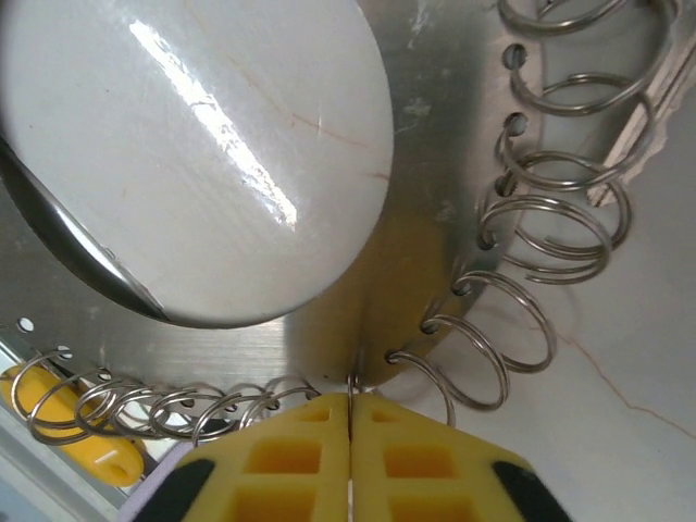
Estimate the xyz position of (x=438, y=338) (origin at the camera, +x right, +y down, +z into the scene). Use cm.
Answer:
(2.1, 1.8, 9.7)

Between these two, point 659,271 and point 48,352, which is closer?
point 659,271

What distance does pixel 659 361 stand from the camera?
0.09m

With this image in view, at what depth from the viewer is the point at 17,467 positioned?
13.2 cm

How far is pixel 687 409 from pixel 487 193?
0.07m

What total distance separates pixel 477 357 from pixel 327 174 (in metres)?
0.05

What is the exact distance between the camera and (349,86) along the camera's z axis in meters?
0.08

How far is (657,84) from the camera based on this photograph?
0.242ft

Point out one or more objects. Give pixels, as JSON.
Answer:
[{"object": "keyring", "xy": [506, 199]}]

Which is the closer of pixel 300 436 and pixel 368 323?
pixel 300 436

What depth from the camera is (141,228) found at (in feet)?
0.32

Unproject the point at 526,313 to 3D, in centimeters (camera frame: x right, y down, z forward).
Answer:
(3.9, 1.1, 9.2)

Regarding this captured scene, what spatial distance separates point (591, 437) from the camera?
101 millimetres

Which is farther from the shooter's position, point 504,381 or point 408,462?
point 504,381

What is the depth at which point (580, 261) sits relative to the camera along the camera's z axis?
0.09 metres

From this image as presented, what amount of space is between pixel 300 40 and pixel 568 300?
75 millimetres

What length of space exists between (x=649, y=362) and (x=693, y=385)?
11 mm

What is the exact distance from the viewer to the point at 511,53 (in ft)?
0.24
